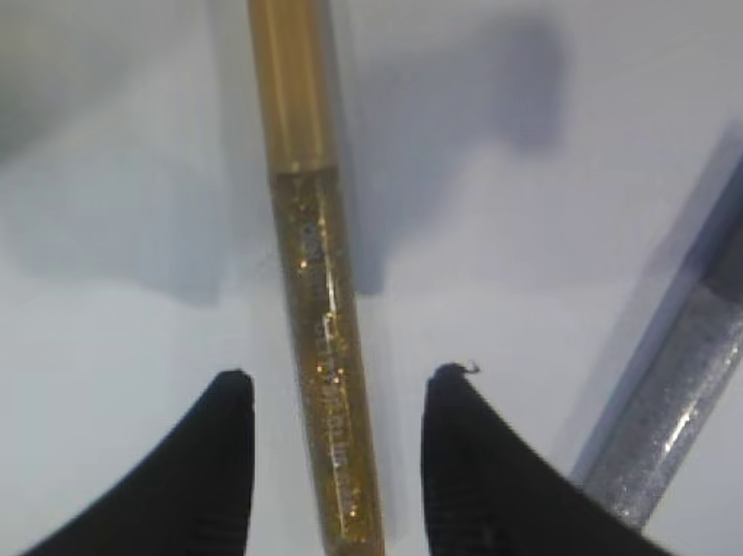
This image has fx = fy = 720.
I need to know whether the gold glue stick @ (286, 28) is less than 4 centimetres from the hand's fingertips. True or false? false
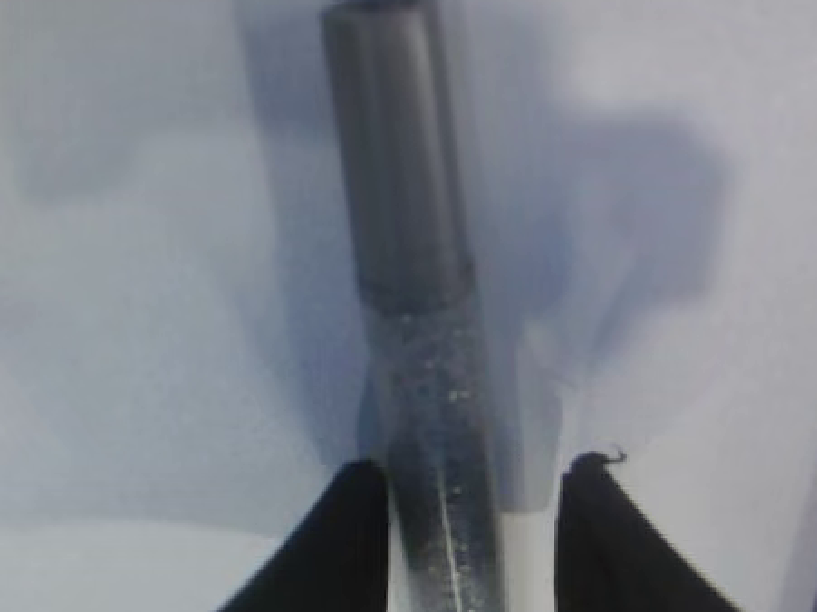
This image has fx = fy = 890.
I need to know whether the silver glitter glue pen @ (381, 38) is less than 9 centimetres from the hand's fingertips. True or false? true
